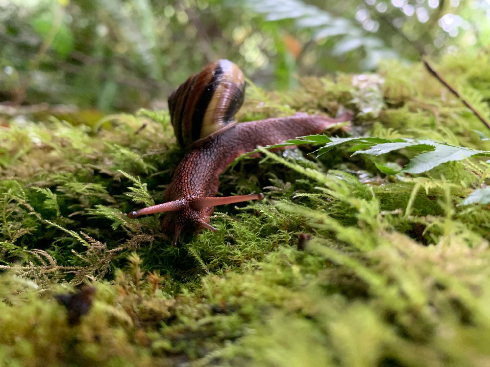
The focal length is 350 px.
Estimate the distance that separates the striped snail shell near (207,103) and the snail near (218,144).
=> 1.1 cm
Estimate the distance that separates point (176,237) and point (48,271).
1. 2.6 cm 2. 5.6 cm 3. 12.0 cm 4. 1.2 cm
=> 1
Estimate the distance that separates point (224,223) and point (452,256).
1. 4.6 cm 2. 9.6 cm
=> 1
